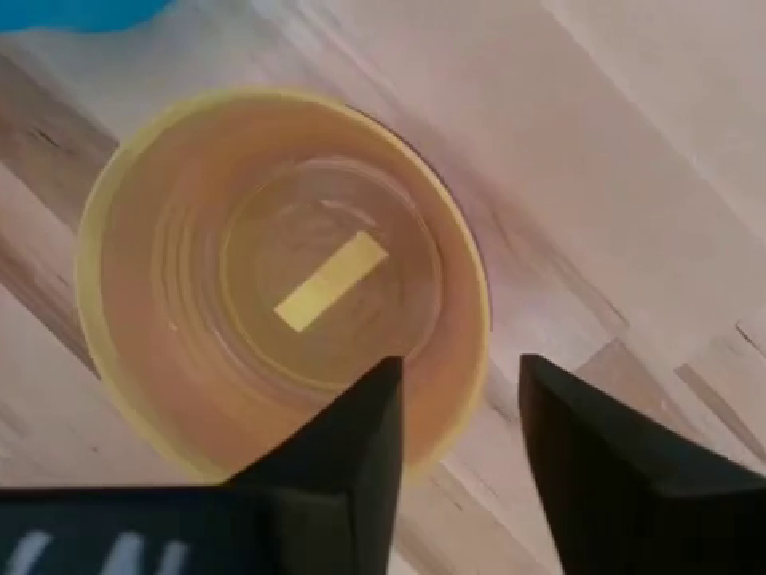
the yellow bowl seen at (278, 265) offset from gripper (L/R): 6 centimeters left
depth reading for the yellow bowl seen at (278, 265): 18 centimeters
